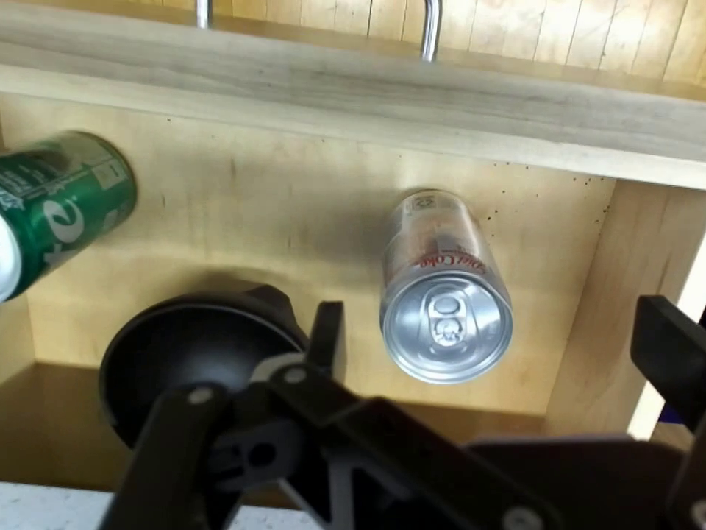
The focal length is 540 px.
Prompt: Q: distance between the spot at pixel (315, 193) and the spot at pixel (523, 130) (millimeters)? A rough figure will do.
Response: Approx. 145 mm

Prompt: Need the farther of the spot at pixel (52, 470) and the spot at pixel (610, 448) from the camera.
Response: The spot at pixel (52, 470)

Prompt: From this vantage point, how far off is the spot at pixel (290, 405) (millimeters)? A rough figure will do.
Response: Approx. 108 mm

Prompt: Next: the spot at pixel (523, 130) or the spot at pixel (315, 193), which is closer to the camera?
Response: The spot at pixel (523, 130)

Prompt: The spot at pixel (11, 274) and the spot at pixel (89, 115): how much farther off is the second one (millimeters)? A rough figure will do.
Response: Approx. 76 mm

